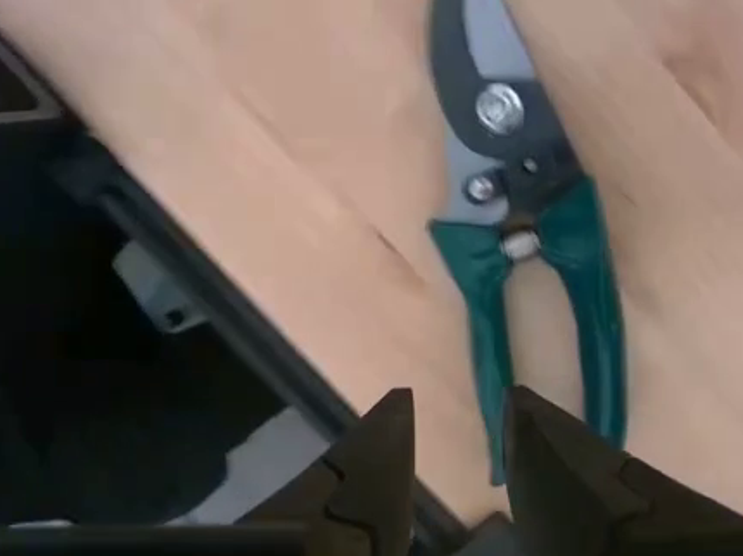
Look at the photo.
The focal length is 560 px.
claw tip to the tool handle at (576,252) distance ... 7.9 centimeters
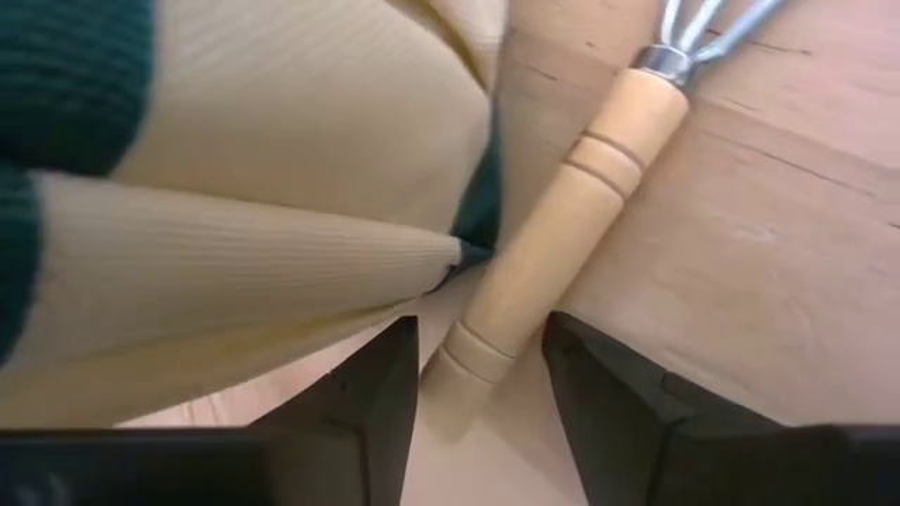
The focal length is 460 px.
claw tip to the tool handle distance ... 2.1 centimeters
